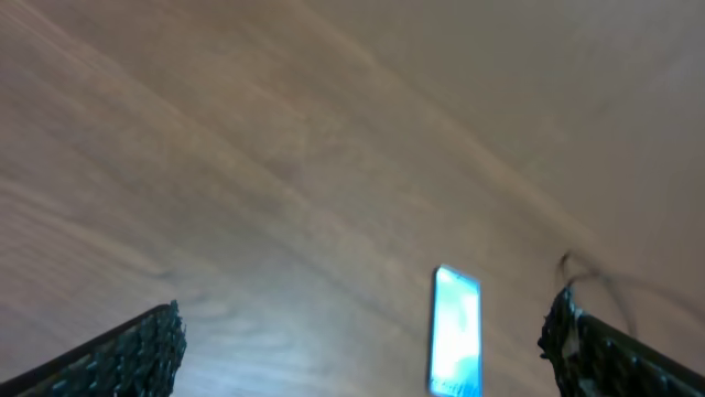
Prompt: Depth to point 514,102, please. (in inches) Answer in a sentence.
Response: The estimated depth of point 514,102 from the camera is 25.7 inches.

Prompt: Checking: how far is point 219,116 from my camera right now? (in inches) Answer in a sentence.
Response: In camera coordinates, point 219,116 has a depth of 17.2 inches.

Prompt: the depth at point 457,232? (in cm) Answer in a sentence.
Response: Looking through the camera, point 457,232 is about 55.2 centimetres away.

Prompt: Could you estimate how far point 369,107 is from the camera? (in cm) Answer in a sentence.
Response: In this image, the depth of point 369,107 is roughly 59.2 centimetres.

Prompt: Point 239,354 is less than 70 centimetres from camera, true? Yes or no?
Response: yes

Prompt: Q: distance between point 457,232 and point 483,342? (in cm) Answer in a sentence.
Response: The distance of point 457,232 from point 483,342 is about 16.0 centimetres.

